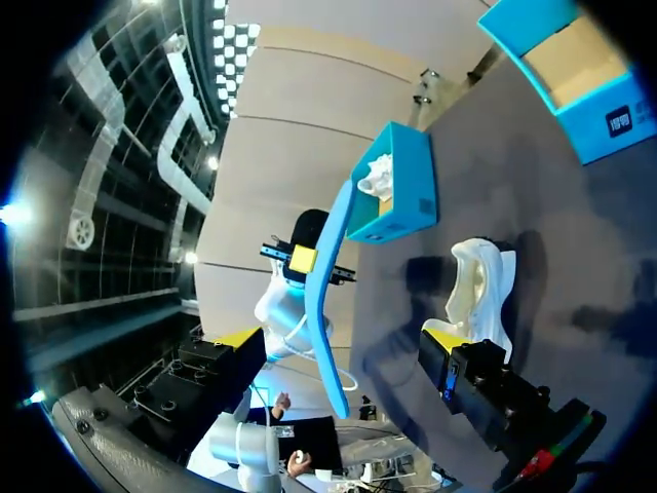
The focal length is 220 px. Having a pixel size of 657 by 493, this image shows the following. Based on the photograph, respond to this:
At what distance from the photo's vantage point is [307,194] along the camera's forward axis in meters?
1.953

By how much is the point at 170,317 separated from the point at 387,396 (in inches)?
273.13

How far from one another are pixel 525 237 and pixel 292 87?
7.252ft

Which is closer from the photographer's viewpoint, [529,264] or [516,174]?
[529,264]

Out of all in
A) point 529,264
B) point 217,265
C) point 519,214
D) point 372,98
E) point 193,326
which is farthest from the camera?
point 193,326

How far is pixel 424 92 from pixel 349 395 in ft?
11.409

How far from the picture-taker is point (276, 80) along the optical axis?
5.035 ft

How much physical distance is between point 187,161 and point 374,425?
6.581 metres

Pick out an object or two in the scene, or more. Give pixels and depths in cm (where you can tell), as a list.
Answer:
- insole (315,297): 18.3 cm
- shoe (478,289)

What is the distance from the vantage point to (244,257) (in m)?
1.662

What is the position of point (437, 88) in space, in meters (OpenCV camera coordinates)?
(0.962, -1.666, 1.574)

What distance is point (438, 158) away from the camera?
537mm

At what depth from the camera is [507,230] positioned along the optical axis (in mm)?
320

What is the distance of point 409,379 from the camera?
0.539 metres

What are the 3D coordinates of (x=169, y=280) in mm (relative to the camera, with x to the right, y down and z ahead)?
(-5069, 826, 4794)

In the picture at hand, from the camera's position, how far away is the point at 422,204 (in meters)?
0.526

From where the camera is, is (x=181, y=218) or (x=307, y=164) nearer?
(x=307, y=164)

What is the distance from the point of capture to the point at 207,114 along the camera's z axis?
4.078 m
